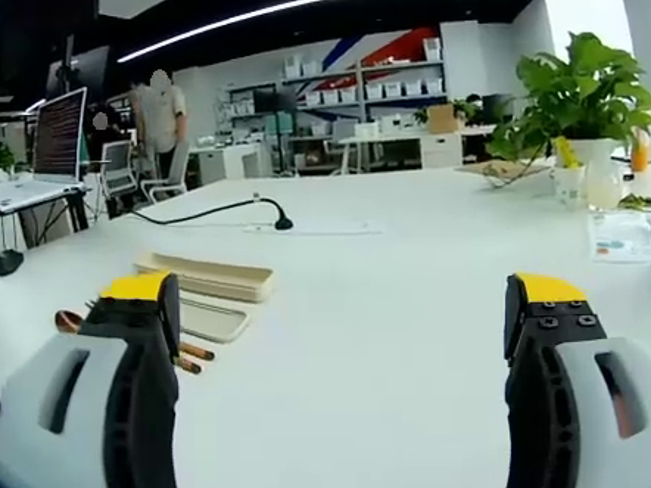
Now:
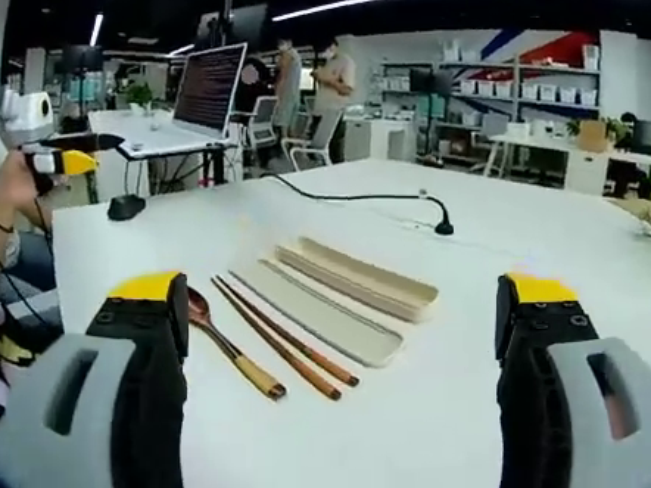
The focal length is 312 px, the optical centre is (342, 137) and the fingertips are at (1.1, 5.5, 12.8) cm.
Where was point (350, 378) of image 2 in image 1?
[205, 353]
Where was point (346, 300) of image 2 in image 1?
[197, 296]
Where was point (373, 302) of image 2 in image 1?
[219, 293]
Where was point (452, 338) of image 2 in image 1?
[296, 308]
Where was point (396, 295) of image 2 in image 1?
[237, 282]
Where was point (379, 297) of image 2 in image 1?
[223, 286]
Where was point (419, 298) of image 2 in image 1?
[256, 280]
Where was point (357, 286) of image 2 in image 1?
[205, 283]
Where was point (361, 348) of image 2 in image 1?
[213, 329]
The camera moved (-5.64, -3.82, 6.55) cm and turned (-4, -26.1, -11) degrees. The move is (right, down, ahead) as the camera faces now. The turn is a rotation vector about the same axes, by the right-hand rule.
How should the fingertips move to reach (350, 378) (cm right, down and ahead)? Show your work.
Match in image 1: (205, 353)
Lens distortion: too large to triangulate
Depth by eye ≈ 20.8 cm
Right of the camera ≈ 0.6 cm
Down from the camera ≈ 20.6 cm
Offset = (right, down, depth) - fingertips = (0.6, 20.6, 20.8) - (1.1, 5.5, 12.8) = (-0.5, 15.1, 8.0) cm
Is that point where the fingertips would close? no
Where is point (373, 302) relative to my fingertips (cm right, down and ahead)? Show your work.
Match in image 1: (219, 293)
Lens distortion: large, but it has little effect on this depth
Corrected for the turn = (219, 293) rotated by (4, 26.1, 11) degrees = (345, 245)
Disparity in y = 245 - 302 = -57 px
Pixels from centre = 245 - 137 = 108 px
Depth = (focal length · move down - pixels from centre · move ahead) / disparity = (312 · (-3.82) - 108 · 6.55) / (-57) = (-1191.84 - 707.4) / (-57) = -1899.24 / (-57) = 33.3 cm
Right of the camera ≈ 3.7 cm
Down from the camera ≈ 19.7 cm
Offset = (right, down, depth) - fingertips = (3.7, 19.7, 33.3) - (1.1, 5.5, 12.8) = (2.6, 14.2, 20.5) cm
Is that point where the fingertips would close? no
